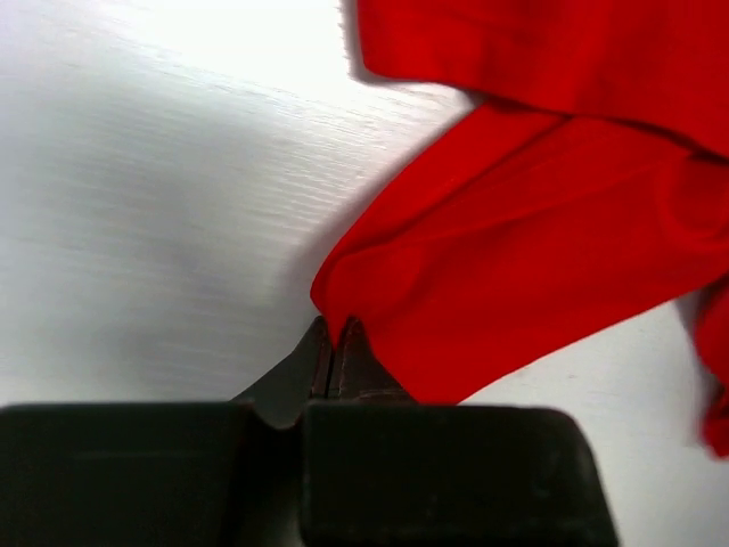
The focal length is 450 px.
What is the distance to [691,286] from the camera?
17.1 centimetres

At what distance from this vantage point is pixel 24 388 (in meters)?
0.136

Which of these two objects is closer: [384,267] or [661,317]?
[384,267]

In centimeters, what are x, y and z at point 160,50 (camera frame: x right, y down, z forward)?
(-5.0, -5.8, 11.3)

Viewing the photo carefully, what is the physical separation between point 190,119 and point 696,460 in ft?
0.956

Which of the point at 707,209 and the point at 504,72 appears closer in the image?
the point at 504,72

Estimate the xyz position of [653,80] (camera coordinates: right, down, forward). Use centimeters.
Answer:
(8.8, -5.8, 13.1)

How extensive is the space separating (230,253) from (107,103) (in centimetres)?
5.1

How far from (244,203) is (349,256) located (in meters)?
0.035

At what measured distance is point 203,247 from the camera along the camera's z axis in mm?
133

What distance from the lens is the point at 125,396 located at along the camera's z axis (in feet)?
0.476

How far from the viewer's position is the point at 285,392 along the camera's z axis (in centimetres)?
8.5

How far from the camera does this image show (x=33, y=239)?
4.79 inches

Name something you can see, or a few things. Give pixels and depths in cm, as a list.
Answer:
- red cloth [534,227]: 14.4 cm

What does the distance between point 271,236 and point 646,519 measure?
262 millimetres

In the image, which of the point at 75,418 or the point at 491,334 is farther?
the point at 491,334

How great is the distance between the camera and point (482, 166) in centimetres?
13.7

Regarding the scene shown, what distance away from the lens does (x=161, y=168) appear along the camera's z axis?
4.83 inches
